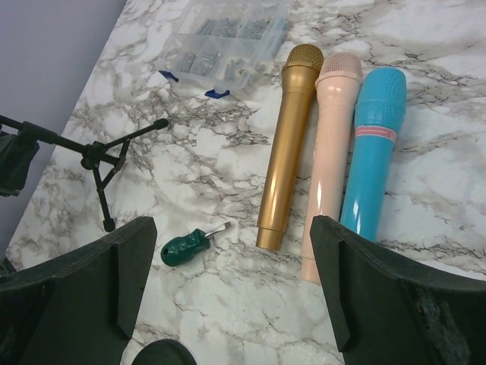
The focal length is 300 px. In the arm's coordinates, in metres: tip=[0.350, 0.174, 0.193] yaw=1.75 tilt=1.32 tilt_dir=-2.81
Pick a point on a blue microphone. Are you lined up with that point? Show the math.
Blue microphone: pixel (382, 99)
Going straight down, the gripper lands at: (331, 266)
Gap right in the image ≈ 0.076 m
Gap up in the image ≈ 0.135 m
Image right, in the arm's axes = (cos(yaw), sin(yaw)) = (cos(1.75), sin(1.75)) = (-0.178, 0.984)
Image up, in the arm's axes = (-sin(yaw), cos(yaw)) = (-0.984, -0.178)
Move = gap right * image right + gap up * image up = 0.076 * (-0.178, 0.984) + 0.135 * (-0.984, -0.178) = (-0.146, 0.051) m
Goal = tip + move = (0.350, 0.174) + (-0.146, 0.051) = (0.204, 0.225) m
Length of the move = sqrt((-0.146)^2 + 0.051^2) = 0.155 m
Lined up (within 0.02 m)? 0.155 >= 0.02, so no
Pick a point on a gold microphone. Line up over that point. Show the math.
Gold microphone: pixel (302, 66)
Going straight down, the gripper lands at: (331, 266)
Gap right in the image ≈ 0.008 m (measured parallel to the ground, though from here the point appears left of the landing spot)
Gap up in the image ≈ 0.205 m
Image right, in the arm's axes = (cos(yaw), sin(yaw)) = (cos(1.75), sin(1.75)) = (-0.178, 0.984)
Image up, in the arm's axes = (-sin(yaw), cos(yaw)) = (-0.984, -0.178)
Move = gap right * image right + gap up * image up = 0.008 * (-0.178, 0.984) + 0.205 * (-0.984, -0.178) = (-0.203, -0.029) m
Goal = tip + move = (0.350, 0.174) + (-0.203, -0.029) = (0.147, 0.145) m
Length of the move = sqrt((-0.203)^2 + (-0.029)^2) = 0.205 m
Lined up to begin with (within 0.02 m)? 0.205 >= 0.02, so no
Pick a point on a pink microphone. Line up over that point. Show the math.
Pink microphone: pixel (338, 84)
Going straight down, the gripper lands at: (331, 266)
Gap right in the image ≈ 0.041 m
Gap up in the image ≈ 0.166 m
Image right, in the arm's axes = (cos(yaw), sin(yaw)) = (cos(1.75), sin(1.75)) = (-0.178, 0.984)
Image up, in the arm's axes = (-sin(yaw), cos(yaw)) = (-0.984, -0.178)
Move = gap right * image right + gap up * image up = 0.041 * (-0.178, 0.984) + 0.166 * (-0.984, -0.178) = (-0.171, 0.011) m
Goal = tip + move = (0.350, 0.174) + (-0.171, 0.011) = (0.179, 0.185) m
Length of the move = sqrt((-0.171)^2 + 0.011^2) = 0.171 m
Lined up to begin with (within 0.02 m)? 0.171 >= 0.02, so no
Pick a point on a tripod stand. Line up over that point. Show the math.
Tripod stand: pixel (19, 148)
Going straight down, the gripper lands at: (331, 266)
Gap right in the image ≈ -0.358 m
Gap up in the image ≈ 0.161 m
Image right, in the arm's axes = (cos(yaw), sin(yaw)) = (cos(1.75), sin(1.75)) = (-0.178, 0.984)
Image up, in the arm's axes = (-sin(yaw), cos(yaw)) = (-0.984, -0.178)
Move = gap right * image right + gap up * image up = -0.358 * (-0.178, 0.984) + 0.161 * (-0.984, -0.178) = (-0.095, -0.381) m
Goal = tip + move = (0.350, 0.174) + (-0.095, -0.381) = (0.255, -0.207) m
Length of the move = sqrt((-0.095)^2 + (-0.381)^2) = 0.393 m
Lined up to begin with (within 0.02 m)? 0.393 >= 0.02, so no
